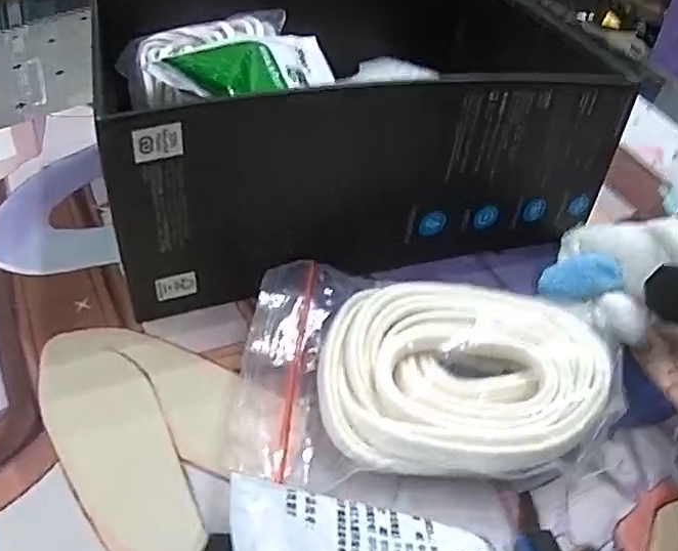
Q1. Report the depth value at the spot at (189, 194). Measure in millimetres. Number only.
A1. 171

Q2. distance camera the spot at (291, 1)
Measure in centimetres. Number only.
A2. 25.7

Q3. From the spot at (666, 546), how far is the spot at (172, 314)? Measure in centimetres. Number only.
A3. 16.8

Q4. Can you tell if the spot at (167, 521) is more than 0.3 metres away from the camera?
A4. no

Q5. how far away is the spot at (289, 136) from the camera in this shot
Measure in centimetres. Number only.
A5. 17.0

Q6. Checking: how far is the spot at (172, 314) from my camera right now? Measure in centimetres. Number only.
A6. 19.9

